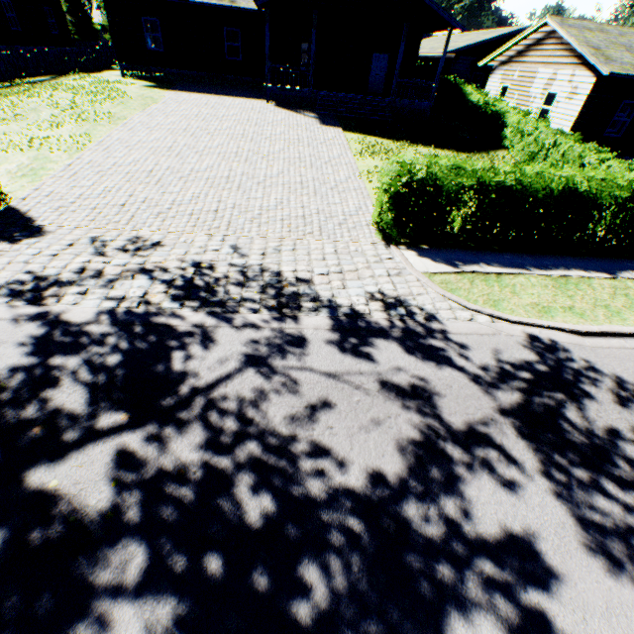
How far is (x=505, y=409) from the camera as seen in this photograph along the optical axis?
15.4ft

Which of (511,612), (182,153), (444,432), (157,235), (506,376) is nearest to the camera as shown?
(511,612)

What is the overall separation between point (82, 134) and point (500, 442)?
56.0 ft

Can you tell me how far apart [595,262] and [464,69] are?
27.1 m

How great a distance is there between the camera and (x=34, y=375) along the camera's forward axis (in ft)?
14.4

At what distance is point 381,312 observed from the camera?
6.20m

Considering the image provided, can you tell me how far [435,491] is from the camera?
12.1ft

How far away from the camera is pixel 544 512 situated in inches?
142

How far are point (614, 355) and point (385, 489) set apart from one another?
5467 mm

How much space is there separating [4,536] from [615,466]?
696 centimetres

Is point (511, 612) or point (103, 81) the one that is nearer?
point (511, 612)

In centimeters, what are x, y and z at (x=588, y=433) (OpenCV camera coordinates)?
(386, 165, 450)

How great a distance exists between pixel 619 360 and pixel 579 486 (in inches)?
131

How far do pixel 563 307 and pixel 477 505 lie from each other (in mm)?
5306

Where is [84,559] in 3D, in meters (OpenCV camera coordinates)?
(-2.14, 2.23, 2.92)

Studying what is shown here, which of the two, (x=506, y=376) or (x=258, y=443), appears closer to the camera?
(x=258, y=443)

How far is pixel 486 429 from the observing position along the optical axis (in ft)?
14.4

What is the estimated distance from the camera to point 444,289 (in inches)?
274

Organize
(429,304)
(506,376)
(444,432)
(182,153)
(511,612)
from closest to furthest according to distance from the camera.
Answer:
(511,612), (444,432), (506,376), (429,304), (182,153)

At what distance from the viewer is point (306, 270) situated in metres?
7.09

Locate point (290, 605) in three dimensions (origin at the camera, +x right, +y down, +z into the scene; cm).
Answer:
(-23, 255, 280)

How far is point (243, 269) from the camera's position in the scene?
270 inches

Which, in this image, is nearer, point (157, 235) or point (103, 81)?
point (157, 235)
